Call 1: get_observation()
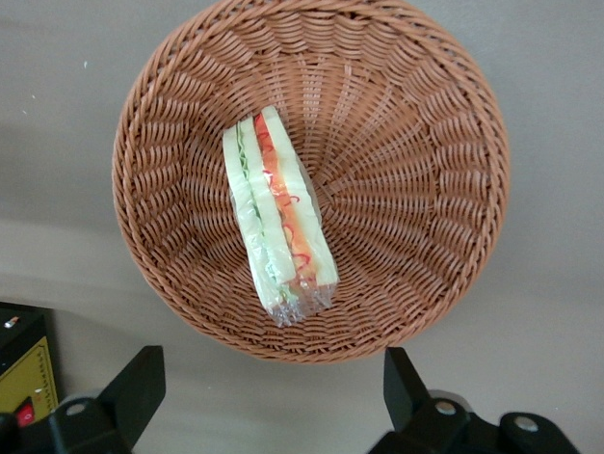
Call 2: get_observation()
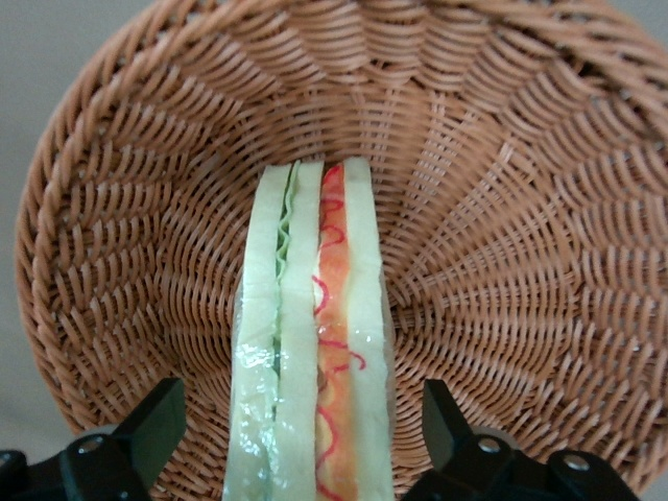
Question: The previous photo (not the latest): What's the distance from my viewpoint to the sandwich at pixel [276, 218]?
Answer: 241 millimetres.

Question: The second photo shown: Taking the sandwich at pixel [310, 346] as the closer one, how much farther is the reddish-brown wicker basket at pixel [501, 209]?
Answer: 56 millimetres.

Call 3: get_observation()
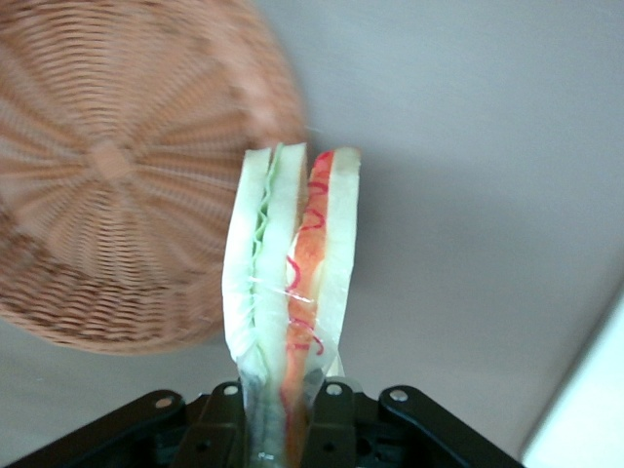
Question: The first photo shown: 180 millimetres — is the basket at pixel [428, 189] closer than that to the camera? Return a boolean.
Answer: False

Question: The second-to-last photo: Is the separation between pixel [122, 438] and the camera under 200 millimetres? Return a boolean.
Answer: True

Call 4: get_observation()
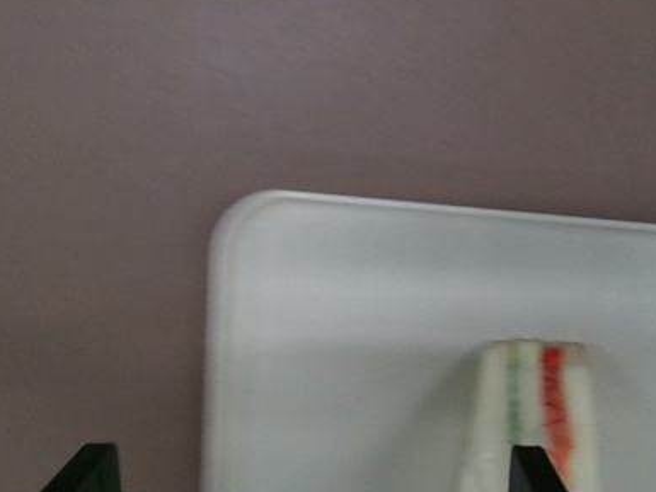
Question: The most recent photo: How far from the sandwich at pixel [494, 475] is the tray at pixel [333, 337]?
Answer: 102 millimetres.

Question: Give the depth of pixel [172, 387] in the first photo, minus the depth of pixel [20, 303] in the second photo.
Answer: 255 millimetres.

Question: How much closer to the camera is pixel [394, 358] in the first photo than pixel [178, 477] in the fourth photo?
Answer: 232 millimetres.

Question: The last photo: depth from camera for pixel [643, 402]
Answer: 325 millimetres.

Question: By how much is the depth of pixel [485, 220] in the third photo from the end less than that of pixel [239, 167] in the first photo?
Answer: 75 millimetres.

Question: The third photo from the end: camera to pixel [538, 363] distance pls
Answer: 213 millimetres.

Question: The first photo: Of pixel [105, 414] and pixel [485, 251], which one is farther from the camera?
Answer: Pixel [485, 251].

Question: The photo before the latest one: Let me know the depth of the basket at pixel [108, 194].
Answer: 296 millimetres.

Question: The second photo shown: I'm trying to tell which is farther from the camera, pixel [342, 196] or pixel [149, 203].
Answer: Pixel [149, 203].

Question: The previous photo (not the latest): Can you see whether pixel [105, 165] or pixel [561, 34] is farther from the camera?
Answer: Pixel [105, 165].

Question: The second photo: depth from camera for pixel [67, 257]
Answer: 173 millimetres.

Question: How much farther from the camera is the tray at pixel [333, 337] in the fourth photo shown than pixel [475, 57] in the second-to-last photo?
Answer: 87 millimetres.

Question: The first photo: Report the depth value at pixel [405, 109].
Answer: 295 millimetres.

